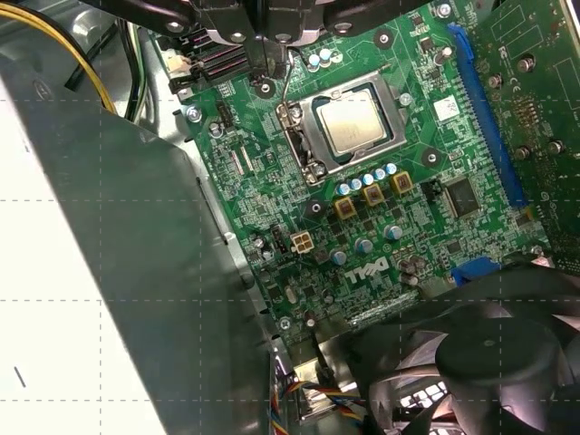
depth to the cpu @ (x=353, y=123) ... 206 mm
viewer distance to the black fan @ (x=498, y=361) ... 109 mm
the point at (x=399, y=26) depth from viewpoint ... 209 mm
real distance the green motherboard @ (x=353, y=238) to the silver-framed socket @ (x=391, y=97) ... 86 mm
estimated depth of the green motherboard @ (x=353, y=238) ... 213 mm
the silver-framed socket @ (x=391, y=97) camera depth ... 209 mm
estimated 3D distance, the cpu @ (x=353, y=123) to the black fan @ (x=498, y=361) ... 139 mm
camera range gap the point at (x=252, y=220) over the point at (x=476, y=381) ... 104 mm
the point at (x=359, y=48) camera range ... 208 mm
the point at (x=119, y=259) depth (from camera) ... 82 mm
